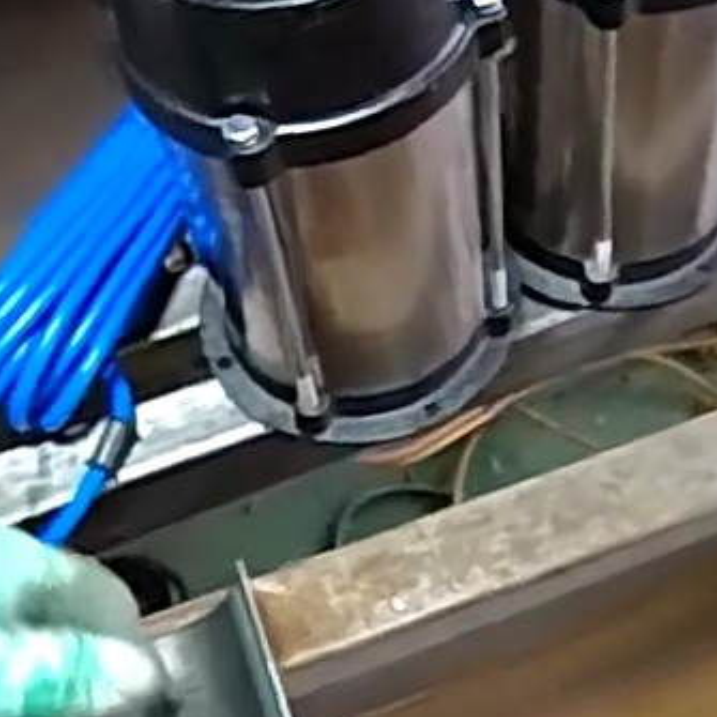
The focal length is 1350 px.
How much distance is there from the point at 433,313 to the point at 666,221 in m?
0.130

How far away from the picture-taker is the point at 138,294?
23.98 inches

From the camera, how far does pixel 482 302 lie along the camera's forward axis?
0.589m

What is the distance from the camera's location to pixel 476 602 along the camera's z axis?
560 mm

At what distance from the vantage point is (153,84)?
425mm

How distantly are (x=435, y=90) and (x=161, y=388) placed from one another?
24.6cm

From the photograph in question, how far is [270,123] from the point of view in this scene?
0.422m

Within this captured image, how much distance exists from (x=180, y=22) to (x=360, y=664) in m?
0.288

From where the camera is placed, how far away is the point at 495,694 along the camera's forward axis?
2.192 feet

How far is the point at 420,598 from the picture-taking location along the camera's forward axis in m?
0.559

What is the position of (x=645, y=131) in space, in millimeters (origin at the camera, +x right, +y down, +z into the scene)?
(130, -103, 597)

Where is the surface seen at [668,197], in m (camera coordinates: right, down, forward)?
(0.146, -0.075, 0.619)

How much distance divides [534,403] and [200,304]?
0.368 meters

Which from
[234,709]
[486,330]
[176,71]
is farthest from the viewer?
[486,330]

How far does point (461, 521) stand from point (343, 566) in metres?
0.052

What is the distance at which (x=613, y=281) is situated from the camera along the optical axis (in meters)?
0.599

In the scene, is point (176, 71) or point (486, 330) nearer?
point (176, 71)

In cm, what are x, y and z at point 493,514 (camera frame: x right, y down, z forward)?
(5.7, 6.6, 57.1)

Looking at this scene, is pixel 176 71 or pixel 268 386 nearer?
pixel 176 71

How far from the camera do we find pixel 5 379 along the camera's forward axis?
0.581 metres

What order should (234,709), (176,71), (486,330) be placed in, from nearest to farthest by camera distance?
(176,71)
(234,709)
(486,330)

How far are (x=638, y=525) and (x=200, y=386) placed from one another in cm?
20.1

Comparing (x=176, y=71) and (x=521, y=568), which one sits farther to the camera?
(x=521, y=568)
